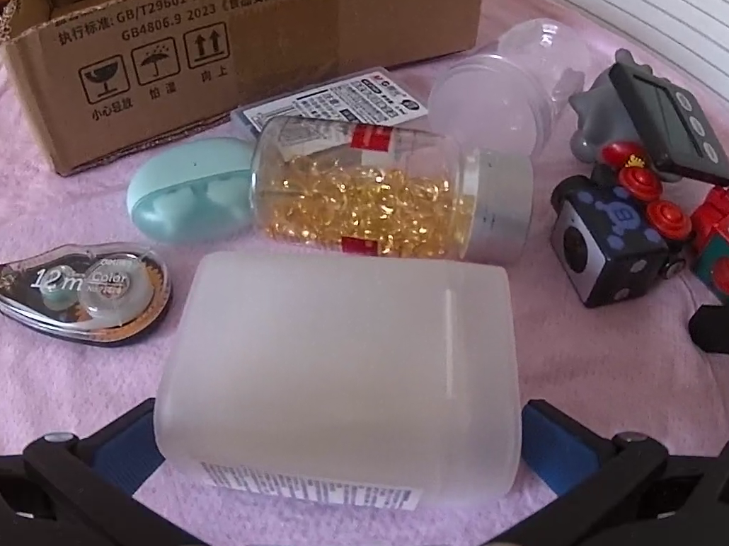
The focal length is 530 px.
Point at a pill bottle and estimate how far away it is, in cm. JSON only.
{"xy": [354, 188], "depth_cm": 16.4}
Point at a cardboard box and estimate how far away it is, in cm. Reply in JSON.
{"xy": [138, 32], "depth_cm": 19.2}
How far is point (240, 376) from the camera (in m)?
0.114
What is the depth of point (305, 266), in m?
0.131
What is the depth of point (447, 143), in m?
0.168
